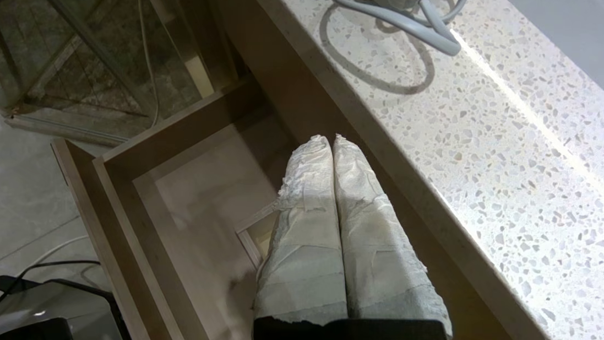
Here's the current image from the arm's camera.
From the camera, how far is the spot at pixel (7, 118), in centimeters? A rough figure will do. 115 cm
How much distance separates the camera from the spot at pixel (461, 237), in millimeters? 198 mm
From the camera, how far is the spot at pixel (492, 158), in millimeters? 203 mm
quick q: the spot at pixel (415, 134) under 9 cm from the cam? Nope
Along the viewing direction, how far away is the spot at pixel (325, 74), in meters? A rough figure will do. 0.25 m
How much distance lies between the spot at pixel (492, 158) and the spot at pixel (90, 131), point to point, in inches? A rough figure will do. 48 in
